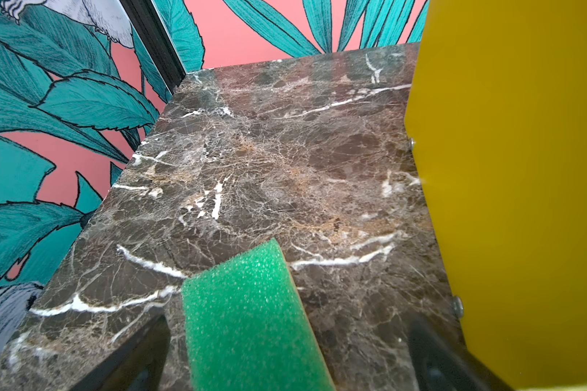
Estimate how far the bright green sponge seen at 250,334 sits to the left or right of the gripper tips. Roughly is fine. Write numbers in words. Left two centimetres
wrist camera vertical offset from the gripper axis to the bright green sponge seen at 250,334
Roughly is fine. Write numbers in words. Down four centimetres
